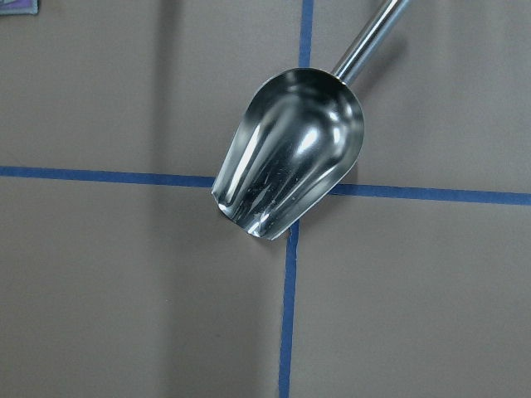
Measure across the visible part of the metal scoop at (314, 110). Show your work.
Actual size ≈ 8.9 cm
Opposite edges: (261, 87), (363, 132)
Size in pixels = √((363 − 261)² + (132 − 87)²) = 111 px
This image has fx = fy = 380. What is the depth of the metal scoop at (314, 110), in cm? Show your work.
Depth = focal length × actual size / size in pixels = 380 × 8.9 / 111 = 30.5 cm
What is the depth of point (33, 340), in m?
0.36
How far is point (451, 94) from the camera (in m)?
0.33
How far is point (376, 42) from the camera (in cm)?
29.4
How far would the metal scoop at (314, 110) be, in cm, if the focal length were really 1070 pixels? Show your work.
Depth = focal length × actual size / size in pixels = 1070 × 8.9 / 111 = 85.8 cm
